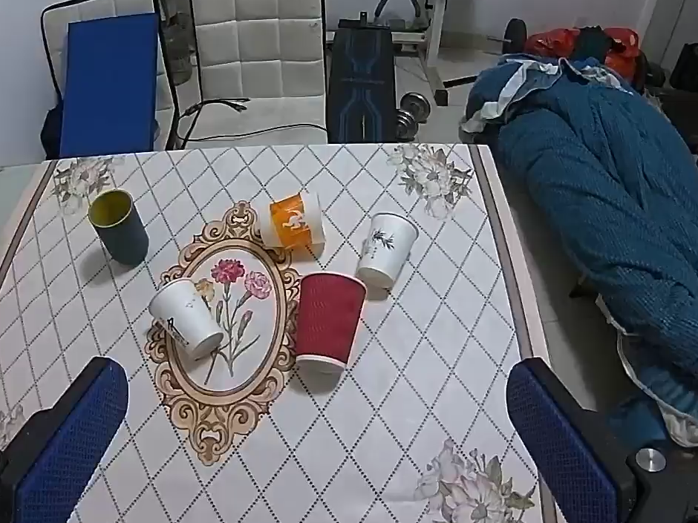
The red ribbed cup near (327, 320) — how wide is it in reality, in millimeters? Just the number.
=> 74
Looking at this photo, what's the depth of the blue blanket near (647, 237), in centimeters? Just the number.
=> 109.8
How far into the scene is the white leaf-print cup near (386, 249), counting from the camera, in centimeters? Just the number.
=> 62.9
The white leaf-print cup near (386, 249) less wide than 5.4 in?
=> Yes
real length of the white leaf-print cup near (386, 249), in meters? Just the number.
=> 0.107
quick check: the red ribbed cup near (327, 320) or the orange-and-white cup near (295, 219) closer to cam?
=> red ribbed cup
